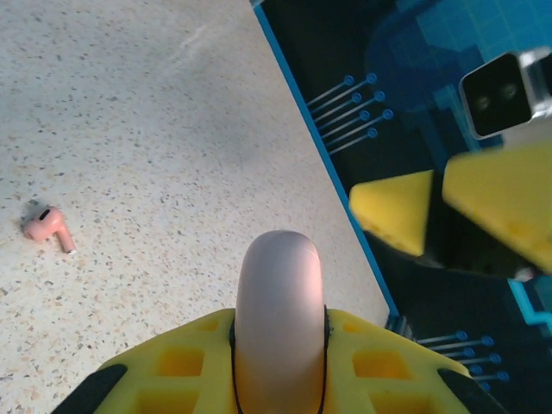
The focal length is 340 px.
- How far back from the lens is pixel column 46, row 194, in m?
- 0.216 m
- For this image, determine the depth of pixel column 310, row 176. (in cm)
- 56.3 cm
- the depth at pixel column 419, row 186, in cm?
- 22.1 cm
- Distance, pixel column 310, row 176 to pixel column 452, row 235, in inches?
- 13.8 in
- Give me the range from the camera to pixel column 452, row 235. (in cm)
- 22.4 cm
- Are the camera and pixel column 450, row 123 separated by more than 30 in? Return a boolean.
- False
